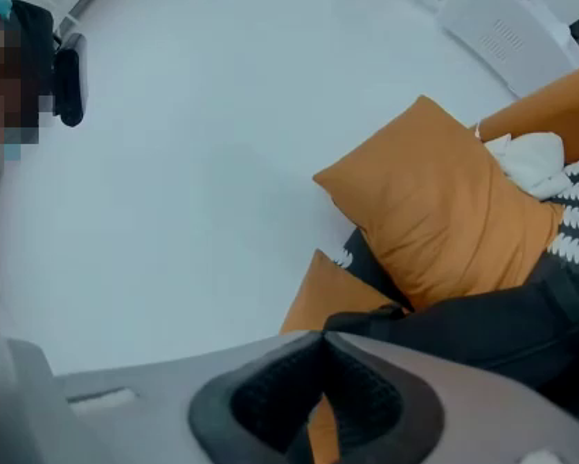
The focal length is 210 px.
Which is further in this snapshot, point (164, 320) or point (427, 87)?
point (164, 320)

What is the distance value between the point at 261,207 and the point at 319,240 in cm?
20.6

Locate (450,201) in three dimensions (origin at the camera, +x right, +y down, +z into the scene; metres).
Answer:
(0.341, -0.066, 0.364)

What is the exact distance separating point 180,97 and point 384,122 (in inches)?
28.19

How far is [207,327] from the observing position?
2.274ft

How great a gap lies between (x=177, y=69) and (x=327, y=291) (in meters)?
0.937

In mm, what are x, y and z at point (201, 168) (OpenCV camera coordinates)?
(-291, -206, 661)

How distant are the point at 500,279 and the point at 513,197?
181 mm

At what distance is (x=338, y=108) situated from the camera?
1.968 ft

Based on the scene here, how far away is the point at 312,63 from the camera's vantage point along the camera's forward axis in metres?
0.598

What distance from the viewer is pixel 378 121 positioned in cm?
58.7

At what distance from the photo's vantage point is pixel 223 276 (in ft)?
2.210

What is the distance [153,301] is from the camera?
71.3 cm

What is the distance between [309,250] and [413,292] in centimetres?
32.4

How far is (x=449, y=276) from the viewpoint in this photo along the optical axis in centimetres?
35.3

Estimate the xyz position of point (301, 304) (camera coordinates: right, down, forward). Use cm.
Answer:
(2.8, 18.6, 52.6)

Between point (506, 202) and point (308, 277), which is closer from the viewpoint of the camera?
point (506, 202)

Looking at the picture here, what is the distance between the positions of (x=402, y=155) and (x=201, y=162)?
604mm

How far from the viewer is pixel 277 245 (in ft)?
2.126

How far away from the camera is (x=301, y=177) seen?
0.628 metres

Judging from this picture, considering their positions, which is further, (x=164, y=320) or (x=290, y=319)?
(x=164, y=320)
